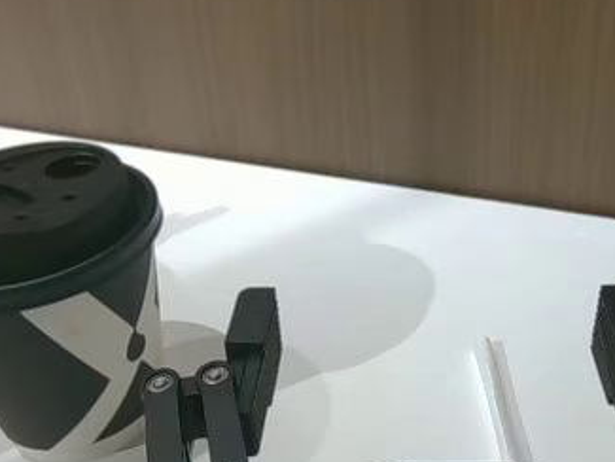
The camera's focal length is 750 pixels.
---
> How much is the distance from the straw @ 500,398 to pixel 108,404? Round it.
Going straight from the straw @ 500,398 to pixel 108,404 covers 15 cm.
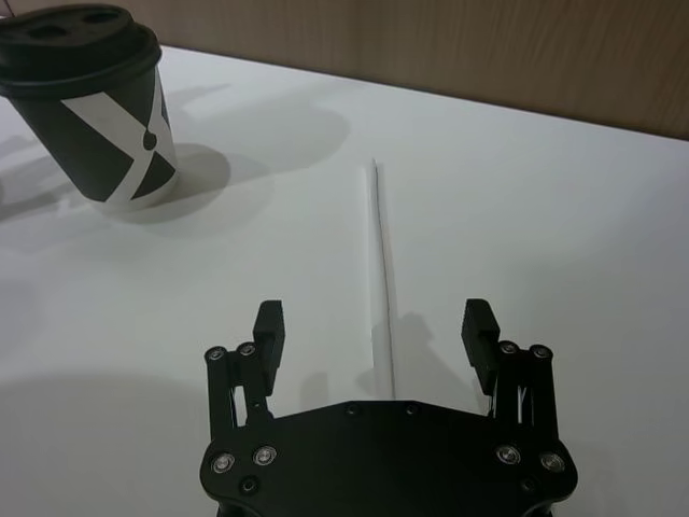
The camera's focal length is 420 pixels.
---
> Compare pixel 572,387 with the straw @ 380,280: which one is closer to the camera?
Between pixel 572,387 and the straw @ 380,280, the one more in the foreground is pixel 572,387.
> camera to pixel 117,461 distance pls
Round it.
The z-distance from the camera to pixel 117,461 is 18 cm.
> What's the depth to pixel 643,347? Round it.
From the viewpoint of this photo, pixel 643,347 is 21 cm away.
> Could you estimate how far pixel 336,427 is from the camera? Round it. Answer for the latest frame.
The distance from the camera to pixel 336,427 is 11 cm.
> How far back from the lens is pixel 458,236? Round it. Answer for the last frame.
The depth at pixel 458,236 is 26 cm.
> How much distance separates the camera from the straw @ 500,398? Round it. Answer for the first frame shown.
The range from the camera to the straw @ 500,398 is 30 cm.
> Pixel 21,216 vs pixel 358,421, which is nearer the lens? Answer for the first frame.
Looking at pixel 21,216 and pixel 358,421, the camera sits closer to pixel 21,216.
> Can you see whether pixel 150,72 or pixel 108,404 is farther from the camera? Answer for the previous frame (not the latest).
Seen from the camera, of pixel 150,72 and pixel 108,404 the further one is pixel 150,72.
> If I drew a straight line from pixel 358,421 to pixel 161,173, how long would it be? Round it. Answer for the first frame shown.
The direct distance between pixel 358,421 and pixel 161,173 works out to 25 cm.
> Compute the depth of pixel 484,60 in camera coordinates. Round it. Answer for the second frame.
From the lens, pixel 484,60 is about 35 cm away.
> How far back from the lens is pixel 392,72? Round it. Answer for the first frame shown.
Pixel 392,72 sits 42 cm from the camera.
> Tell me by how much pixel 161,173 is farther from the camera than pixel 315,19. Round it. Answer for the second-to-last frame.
Behind pixel 315,19, at a greater camera distance, sits pixel 161,173, by 7 cm.
